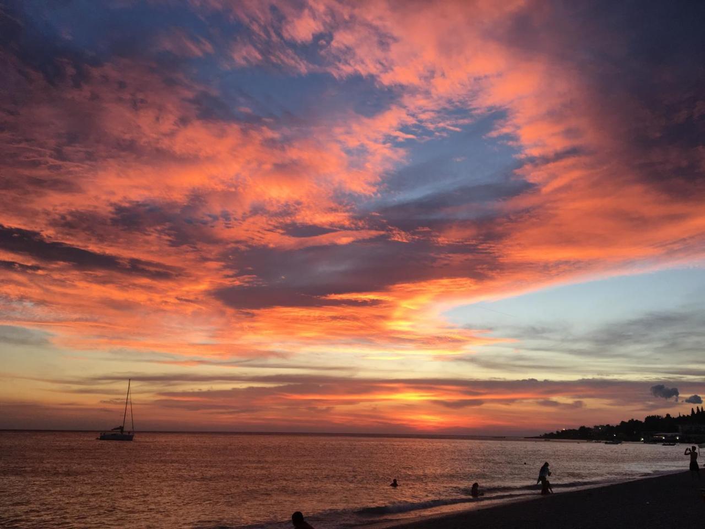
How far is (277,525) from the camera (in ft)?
108

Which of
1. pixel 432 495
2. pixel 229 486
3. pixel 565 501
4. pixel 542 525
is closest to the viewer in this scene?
pixel 542 525

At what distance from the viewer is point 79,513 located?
39.7 m

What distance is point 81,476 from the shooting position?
71.1 metres

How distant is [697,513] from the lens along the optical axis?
24562 mm

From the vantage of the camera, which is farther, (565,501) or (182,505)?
(182,505)

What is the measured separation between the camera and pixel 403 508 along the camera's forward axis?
3962cm

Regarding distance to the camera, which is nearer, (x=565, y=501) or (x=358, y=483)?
(x=565, y=501)

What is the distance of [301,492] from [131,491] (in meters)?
18.5

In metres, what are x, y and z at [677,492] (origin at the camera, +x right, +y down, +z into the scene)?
(22.50, 15.82, 34.50)

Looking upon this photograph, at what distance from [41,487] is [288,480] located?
1135 inches

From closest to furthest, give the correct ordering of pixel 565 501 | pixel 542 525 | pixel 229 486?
pixel 542 525
pixel 565 501
pixel 229 486

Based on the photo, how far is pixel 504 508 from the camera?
103 ft

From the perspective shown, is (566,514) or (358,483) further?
(358,483)

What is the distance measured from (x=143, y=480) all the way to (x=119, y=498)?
19653mm

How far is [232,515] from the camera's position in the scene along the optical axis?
37.8 metres

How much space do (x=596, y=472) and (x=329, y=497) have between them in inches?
2047

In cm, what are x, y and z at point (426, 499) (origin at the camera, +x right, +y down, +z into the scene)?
(683, 2165, 4588)

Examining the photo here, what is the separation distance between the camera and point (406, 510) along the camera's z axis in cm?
3919

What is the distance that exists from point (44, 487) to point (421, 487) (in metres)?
43.5

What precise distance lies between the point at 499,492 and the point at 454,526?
95.3 feet

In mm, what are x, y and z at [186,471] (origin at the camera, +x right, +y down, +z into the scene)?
(-26207, 32726, 78562)

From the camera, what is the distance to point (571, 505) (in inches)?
1198
